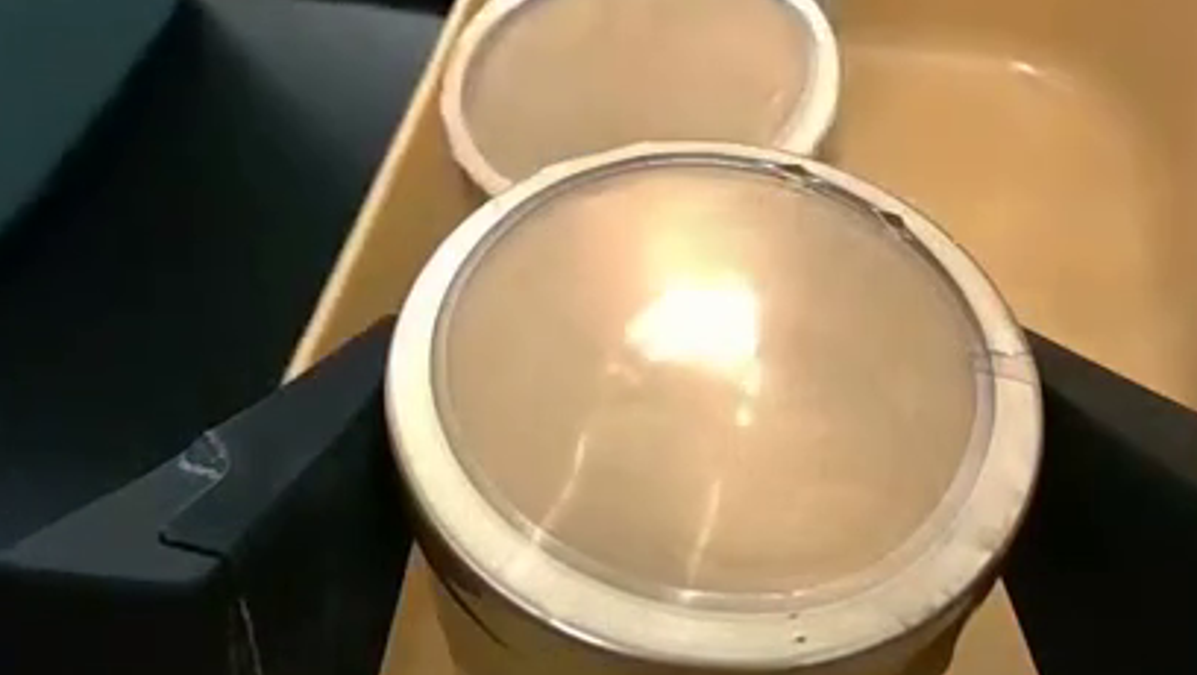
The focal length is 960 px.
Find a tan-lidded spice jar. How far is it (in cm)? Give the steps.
Location: (705, 385)
Opposite edges: (391, 438), (1040, 438)
Apparent size = 1040 - 391 = 649 px
Physical size: about 5.4 cm
Depth = focal length * physical size / apparent size = 960 * 5.4 / 649 = 8.0 cm
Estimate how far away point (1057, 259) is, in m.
0.240
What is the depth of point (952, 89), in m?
0.279
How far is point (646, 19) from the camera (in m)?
0.153
